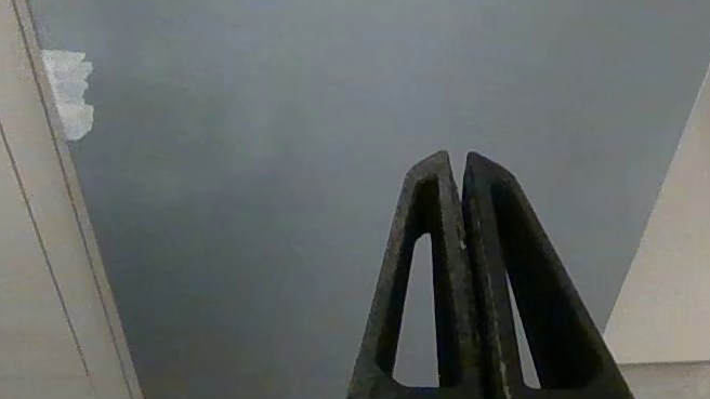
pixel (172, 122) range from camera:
651mm.
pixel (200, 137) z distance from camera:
665mm.
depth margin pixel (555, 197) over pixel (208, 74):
130mm.
